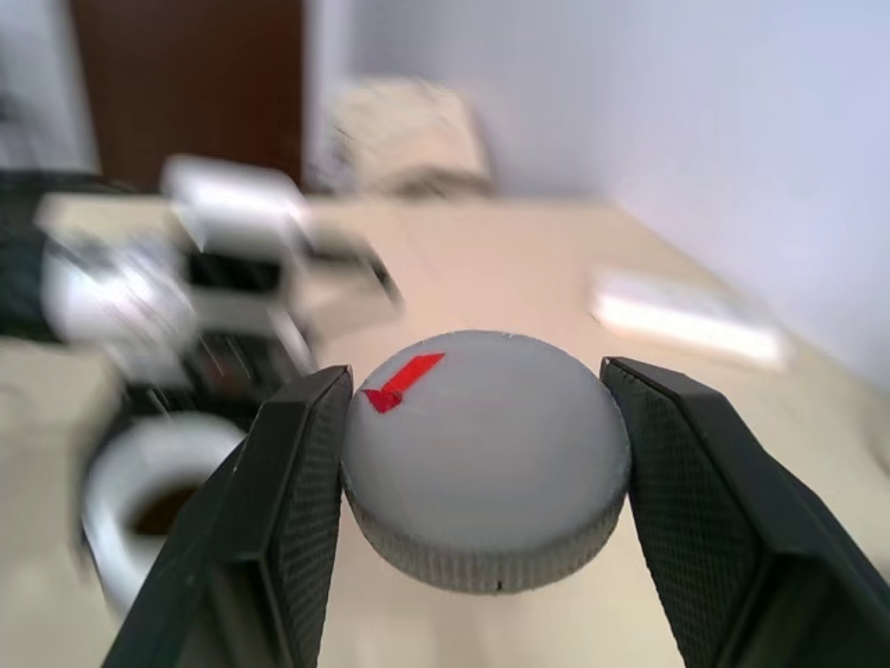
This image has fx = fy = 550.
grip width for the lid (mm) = 44
